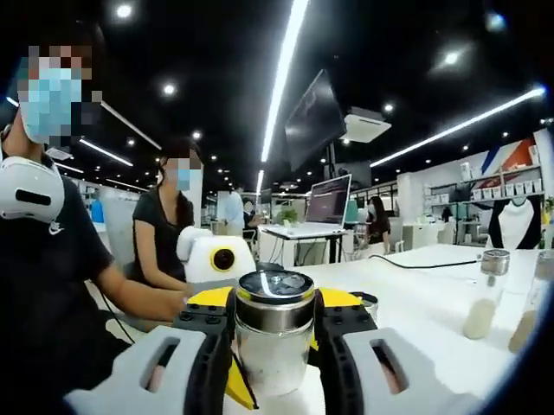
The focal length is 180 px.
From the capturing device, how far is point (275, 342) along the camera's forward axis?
8.2 centimetres

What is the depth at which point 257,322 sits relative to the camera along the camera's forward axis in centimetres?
8.3

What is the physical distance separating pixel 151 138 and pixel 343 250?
4919mm

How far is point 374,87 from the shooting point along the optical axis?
2.134 m

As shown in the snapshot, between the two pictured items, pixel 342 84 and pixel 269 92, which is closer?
pixel 342 84

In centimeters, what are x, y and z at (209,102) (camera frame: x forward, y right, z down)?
(276.4, -116.9, -189.3)

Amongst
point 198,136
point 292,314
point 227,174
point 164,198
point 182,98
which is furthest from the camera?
point 227,174

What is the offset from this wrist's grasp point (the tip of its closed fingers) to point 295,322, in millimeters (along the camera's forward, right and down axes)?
(-43, 0, 7)

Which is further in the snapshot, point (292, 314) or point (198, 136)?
point (198, 136)

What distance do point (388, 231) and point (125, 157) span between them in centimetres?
682.1

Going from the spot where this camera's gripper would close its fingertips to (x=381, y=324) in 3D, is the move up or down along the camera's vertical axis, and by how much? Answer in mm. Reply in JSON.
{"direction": "down", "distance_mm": 133}

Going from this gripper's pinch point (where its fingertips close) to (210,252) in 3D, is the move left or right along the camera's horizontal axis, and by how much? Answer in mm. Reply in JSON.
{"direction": "left", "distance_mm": 72}

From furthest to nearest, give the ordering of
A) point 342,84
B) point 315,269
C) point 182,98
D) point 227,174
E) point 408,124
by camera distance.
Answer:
point 227,174 > point 408,124 > point 182,98 > point 342,84 > point 315,269

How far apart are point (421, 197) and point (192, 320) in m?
5.986

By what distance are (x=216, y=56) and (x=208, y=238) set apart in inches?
104.41

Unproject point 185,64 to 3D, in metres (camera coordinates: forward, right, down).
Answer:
(1.744, -1.247, -2.005)

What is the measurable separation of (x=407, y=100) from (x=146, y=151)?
6390mm

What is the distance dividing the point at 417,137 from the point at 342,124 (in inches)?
174.78

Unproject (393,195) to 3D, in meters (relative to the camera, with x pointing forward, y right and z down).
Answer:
(4.955, 3.784, -0.364)

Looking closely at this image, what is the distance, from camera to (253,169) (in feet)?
20.151

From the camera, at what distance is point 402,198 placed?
468.9 cm

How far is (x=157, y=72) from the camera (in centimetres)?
173.2

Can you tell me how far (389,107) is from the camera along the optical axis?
214.0 centimetres

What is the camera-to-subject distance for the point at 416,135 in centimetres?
314.4

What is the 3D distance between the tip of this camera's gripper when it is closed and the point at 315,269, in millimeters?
489

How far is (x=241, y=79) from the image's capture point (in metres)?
2.235

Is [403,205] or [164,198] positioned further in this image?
[403,205]
